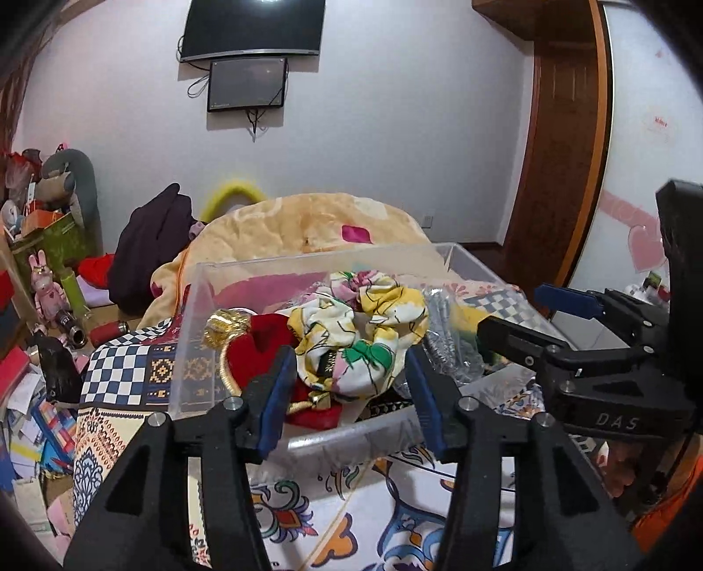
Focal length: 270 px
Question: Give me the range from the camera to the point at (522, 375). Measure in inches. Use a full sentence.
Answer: From where the picture was taken, the point at (522, 375) is about 6.1 inches away.

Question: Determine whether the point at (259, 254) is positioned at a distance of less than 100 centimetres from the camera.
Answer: yes

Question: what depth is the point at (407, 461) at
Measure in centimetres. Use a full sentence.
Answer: The z-distance from the camera to the point at (407, 461) is 15.4 centimetres.

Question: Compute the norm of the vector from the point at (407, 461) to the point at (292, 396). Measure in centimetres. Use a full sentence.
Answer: The vector from the point at (407, 461) to the point at (292, 396) has a length of 10.3 centimetres.

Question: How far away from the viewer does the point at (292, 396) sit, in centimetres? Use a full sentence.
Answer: Looking through the camera, the point at (292, 396) is about 11.6 centimetres away.

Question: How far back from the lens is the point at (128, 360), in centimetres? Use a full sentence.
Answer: The point at (128, 360) appears at a camera distance of 18.6 centimetres.

